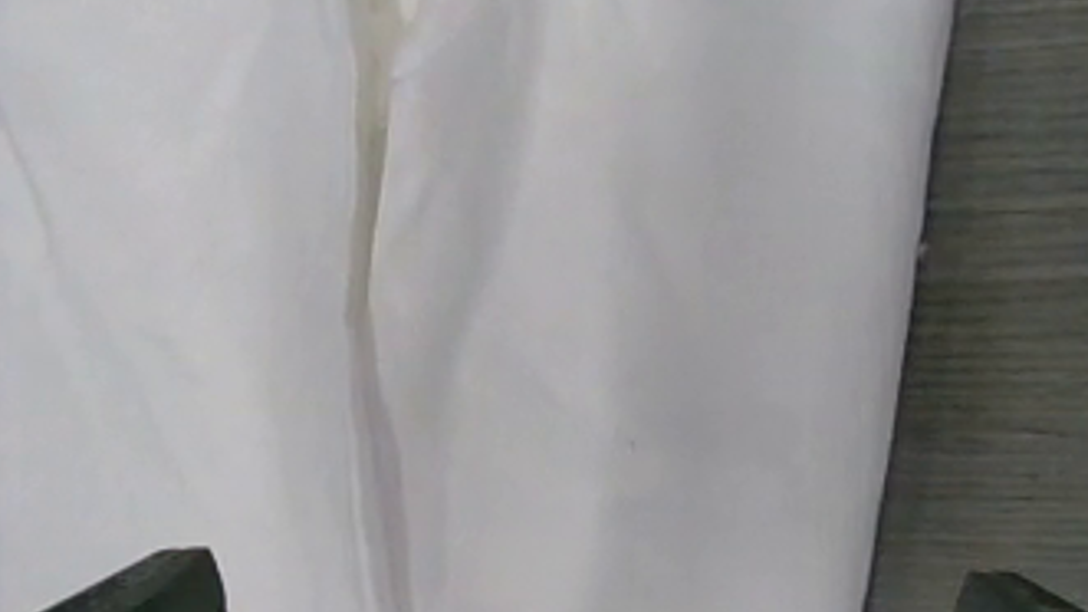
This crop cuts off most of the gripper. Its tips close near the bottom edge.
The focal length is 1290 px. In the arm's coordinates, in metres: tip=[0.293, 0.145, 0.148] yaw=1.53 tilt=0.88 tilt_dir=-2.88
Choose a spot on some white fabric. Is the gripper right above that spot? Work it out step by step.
White fabric: pixel (461, 14)
Going straight down, the gripper lands at: (790, 500)
Gap right in the image ~ -0.070 m
Gap up in the image ~ 0.102 m
Image right, in the arm's axes = (cos(yaw), sin(yaw)) = (cos(1.53), sin(1.53)) = (0.041, 0.999)
Image up, in the arm's axes = (-sin(yaw), cos(yaw)) = (-0.999, 0.041)
Move = gap right * image right + gap up * image up = -0.070 * (0.041, 0.999) + 0.102 * (-0.999, 0.041) = (-0.105, -0.066) m
Target = tip + move = (0.293, 0.145) + (-0.105, -0.066) = (0.188, 0.079) m
Distance to move = sqrt((-0.105)**2 + (-0.066)**2) = 0.124 m
Lined up (within 0.02 m)? 0.124 >= 0.02, so no
